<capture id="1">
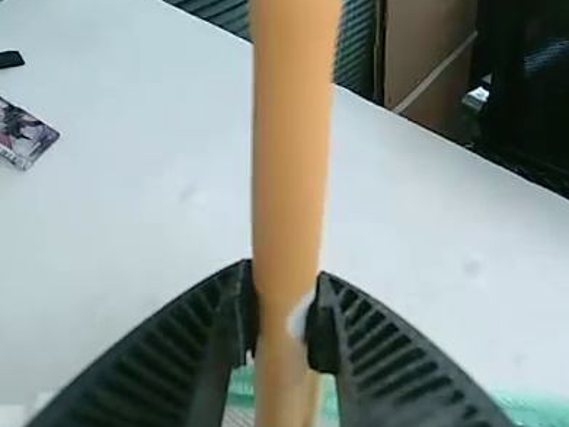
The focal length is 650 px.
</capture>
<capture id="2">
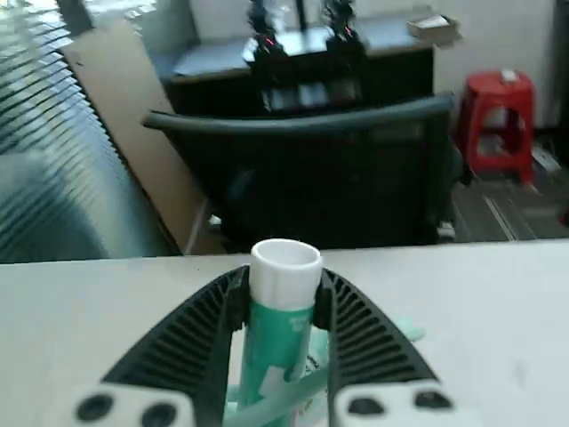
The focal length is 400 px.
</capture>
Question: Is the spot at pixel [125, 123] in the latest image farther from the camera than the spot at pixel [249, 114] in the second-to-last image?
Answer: yep

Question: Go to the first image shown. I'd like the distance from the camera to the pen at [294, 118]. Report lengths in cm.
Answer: 11.5

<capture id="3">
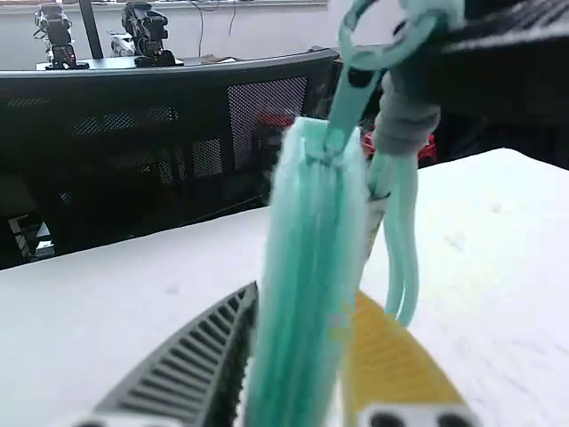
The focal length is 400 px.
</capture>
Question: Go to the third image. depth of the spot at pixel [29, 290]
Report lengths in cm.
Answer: 42.5

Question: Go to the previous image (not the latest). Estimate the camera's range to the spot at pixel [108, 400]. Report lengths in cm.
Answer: 7.5

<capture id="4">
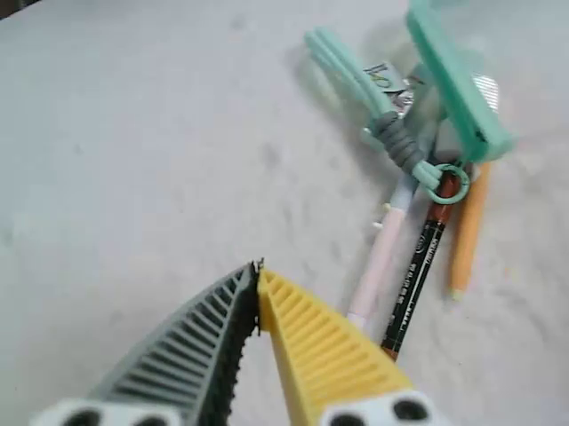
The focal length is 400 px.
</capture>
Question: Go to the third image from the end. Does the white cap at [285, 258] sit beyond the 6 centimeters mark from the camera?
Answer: yep

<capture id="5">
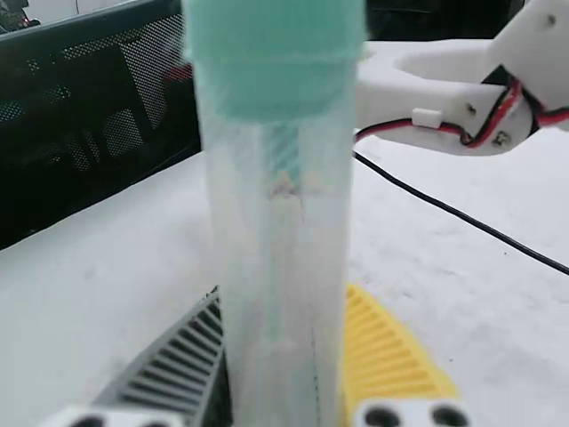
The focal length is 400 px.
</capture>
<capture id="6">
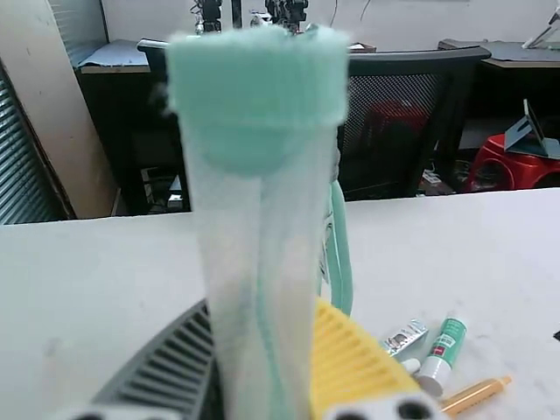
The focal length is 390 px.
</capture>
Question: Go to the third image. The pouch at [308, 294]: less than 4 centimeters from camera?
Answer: nope

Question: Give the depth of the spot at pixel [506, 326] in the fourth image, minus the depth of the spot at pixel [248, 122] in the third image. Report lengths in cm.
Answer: -42.9

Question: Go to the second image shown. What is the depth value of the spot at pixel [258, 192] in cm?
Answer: 72.2

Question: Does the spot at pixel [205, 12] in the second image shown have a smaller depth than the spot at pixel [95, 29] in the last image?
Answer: nope

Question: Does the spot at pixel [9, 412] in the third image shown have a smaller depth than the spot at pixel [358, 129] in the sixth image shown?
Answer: yep

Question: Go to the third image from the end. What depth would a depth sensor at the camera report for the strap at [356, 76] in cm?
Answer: 24.8

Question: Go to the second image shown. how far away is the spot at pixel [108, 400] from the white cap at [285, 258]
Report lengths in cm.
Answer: 6.7

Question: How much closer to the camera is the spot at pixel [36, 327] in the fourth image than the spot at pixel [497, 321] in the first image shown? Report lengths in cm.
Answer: 21.9

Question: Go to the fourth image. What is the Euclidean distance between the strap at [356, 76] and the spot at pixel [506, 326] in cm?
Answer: 16.4

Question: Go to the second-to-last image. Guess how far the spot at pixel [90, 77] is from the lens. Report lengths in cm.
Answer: 53.1

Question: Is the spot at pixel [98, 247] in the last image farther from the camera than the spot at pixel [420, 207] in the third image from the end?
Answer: yep

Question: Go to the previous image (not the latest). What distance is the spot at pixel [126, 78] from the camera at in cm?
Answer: 56.7

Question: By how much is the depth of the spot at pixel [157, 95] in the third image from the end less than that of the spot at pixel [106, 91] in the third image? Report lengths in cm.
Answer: 22.6

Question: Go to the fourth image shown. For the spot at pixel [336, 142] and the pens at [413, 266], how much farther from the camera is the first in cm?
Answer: 3.8

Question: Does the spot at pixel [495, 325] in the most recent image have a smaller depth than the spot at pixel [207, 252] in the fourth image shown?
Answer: nope

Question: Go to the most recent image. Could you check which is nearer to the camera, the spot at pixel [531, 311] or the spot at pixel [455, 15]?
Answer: spot at pixel [531, 311]

